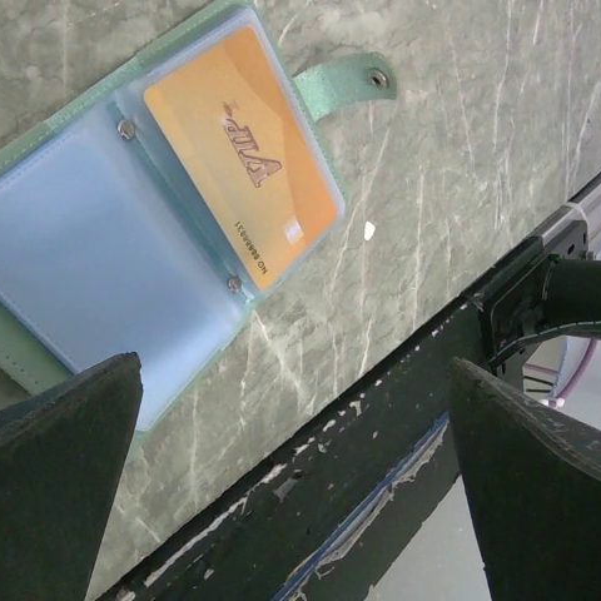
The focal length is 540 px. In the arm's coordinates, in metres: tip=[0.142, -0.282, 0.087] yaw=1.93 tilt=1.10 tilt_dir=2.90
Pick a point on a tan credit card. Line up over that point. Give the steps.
Tan credit card: pixel (217, 103)
Going straight down, the gripper lands at: (163, 343)
Error right in the picture ≈ 0.016 m
Error up in the picture ≈ 0.086 m
Picture right, in the arm's axes = (cos(yaw), sin(yaw)) = (cos(1.93), sin(1.93)) = (-0.352, 0.936)
Picture up, in the arm's axes = (-sin(yaw), cos(yaw)) = (-0.936, -0.352)
Move = error right × picture right + error up × picture up = 0.016 × (-0.352, 0.936) + 0.086 × (-0.936, -0.352) = (-0.086, -0.015) m
New position = tip + move = (0.142, -0.282) + (-0.086, -0.015) = (0.056, -0.297) m
Length of the move = √((-0.086)² + (-0.015)²) = 0.087 m
Lined up already (within 0.02 m)? 0.087 ≥ 0.02, so no
